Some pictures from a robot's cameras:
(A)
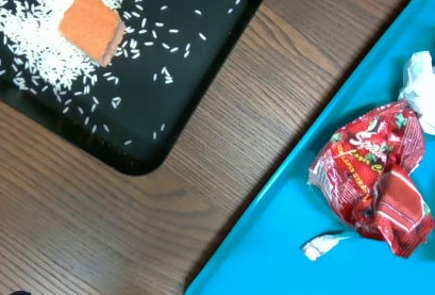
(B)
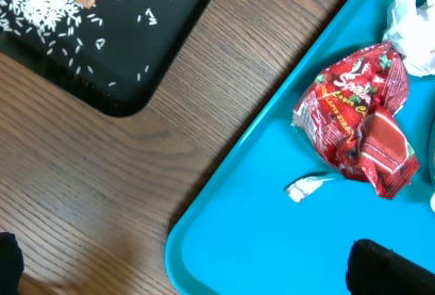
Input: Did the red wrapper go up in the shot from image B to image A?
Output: No
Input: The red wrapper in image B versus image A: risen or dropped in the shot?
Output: Risen
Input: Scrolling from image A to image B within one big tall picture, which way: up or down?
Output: Down
